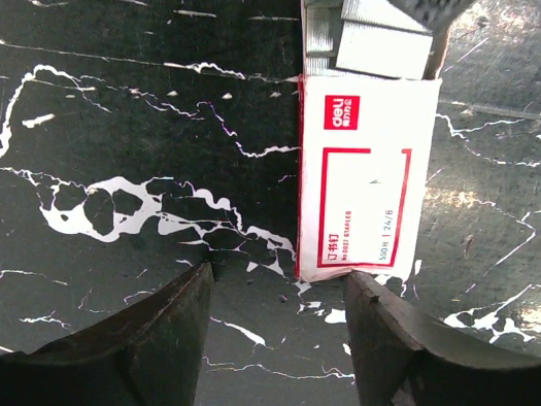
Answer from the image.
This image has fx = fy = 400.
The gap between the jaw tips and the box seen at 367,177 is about 51 millimetres.
